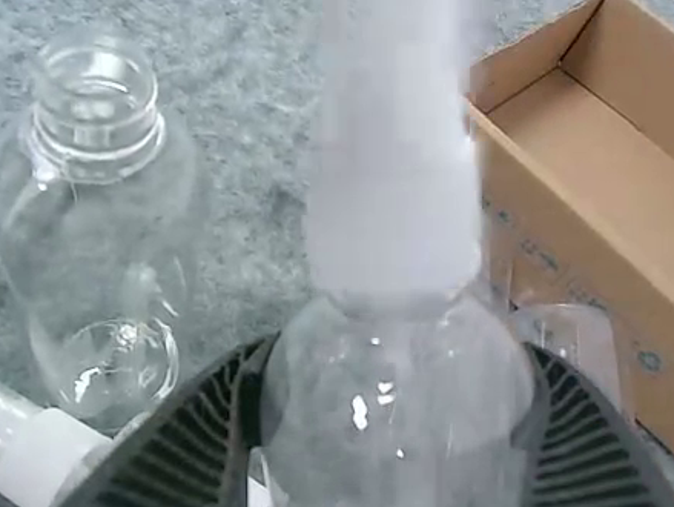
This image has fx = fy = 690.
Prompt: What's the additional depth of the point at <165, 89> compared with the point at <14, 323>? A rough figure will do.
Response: About 55mm.

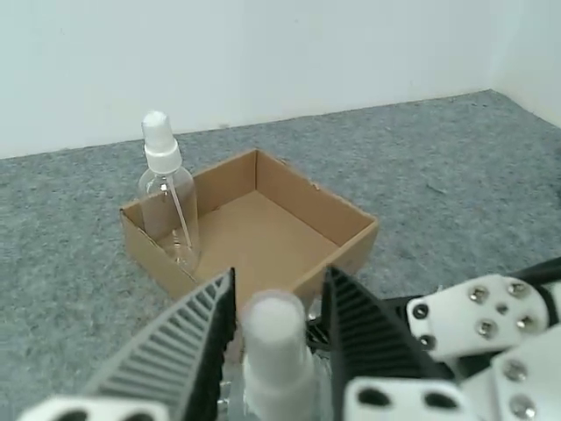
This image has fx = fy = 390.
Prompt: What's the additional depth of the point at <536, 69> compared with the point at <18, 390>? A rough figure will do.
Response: About 458mm.

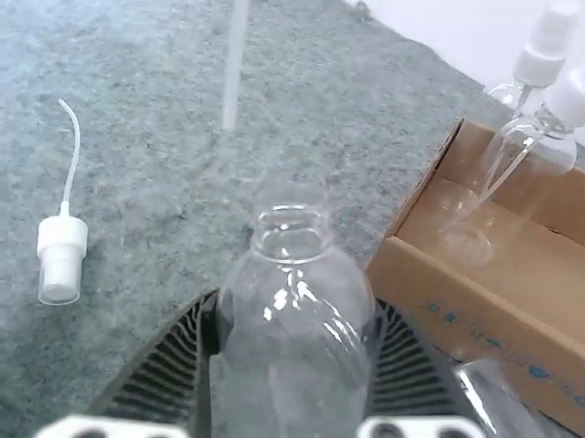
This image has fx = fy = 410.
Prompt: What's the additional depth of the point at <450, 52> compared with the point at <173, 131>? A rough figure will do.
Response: About 199mm.

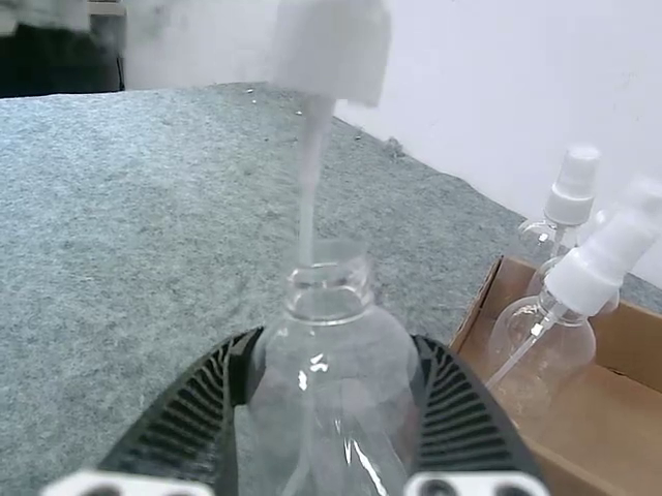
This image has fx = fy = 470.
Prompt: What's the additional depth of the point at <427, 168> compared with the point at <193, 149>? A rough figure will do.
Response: About 70mm.

